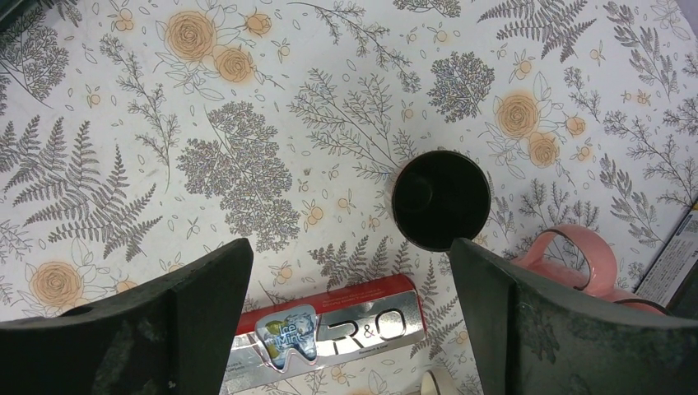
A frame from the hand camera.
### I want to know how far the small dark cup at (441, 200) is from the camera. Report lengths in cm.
29.5

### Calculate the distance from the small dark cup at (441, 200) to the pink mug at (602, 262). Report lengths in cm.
11.8

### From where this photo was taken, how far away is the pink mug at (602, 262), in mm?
221

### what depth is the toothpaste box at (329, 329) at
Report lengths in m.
0.281

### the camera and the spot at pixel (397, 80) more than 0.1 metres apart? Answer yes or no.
yes

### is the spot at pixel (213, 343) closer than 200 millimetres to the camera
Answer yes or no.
yes

